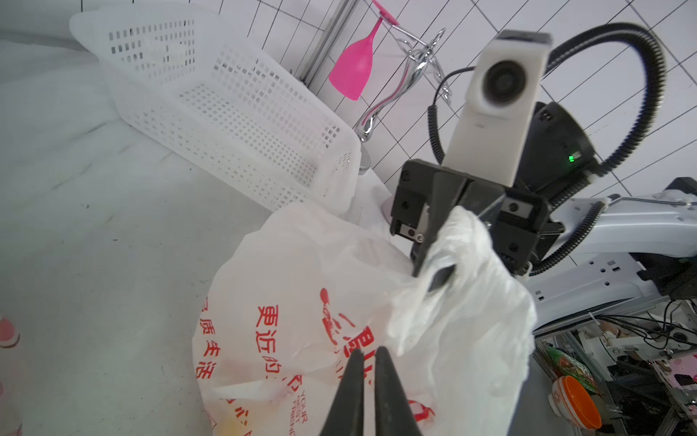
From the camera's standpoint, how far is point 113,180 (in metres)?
0.289

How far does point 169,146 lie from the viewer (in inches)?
13.97

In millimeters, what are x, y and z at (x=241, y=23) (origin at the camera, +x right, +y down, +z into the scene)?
(-268, -411, 549)

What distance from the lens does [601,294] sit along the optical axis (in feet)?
1.229

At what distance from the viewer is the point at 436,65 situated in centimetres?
58.9

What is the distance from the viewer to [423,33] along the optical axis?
0.584 meters

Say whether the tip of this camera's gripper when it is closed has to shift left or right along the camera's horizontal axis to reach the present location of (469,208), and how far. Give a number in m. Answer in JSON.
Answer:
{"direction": "right", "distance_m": 0.060}

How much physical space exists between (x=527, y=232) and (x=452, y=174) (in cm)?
6.5

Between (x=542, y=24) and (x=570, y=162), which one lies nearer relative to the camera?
(x=570, y=162)

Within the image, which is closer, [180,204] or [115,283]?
[115,283]

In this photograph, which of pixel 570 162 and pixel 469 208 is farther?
pixel 570 162

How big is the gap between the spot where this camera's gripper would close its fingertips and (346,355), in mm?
20

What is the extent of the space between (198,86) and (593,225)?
0.655 m

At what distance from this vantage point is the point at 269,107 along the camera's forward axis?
0.525m

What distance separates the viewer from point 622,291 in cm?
36.2

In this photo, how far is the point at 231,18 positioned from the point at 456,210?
2.132ft

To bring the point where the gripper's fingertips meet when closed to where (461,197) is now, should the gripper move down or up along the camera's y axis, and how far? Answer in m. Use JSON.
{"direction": "up", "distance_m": 0.062}

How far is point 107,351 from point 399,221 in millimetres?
272

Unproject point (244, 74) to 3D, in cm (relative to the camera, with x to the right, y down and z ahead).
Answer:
(-23.7, -27.6, 49.8)

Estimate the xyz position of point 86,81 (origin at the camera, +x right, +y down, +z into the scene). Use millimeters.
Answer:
(-366, -172, 327)

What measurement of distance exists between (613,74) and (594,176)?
51.1cm

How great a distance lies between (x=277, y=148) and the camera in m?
0.530

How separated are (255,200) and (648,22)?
769 millimetres

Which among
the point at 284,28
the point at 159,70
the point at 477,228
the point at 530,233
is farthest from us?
the point at 284,28

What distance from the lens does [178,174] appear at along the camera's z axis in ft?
1.146

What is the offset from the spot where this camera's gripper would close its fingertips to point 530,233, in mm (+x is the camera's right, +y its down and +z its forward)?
(113, -41, 68)

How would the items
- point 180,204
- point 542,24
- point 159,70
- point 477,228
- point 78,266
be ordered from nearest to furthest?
1. point 477,228
2. point 78,266
3. point 180,204
4. point 159,70
5. point 542,24
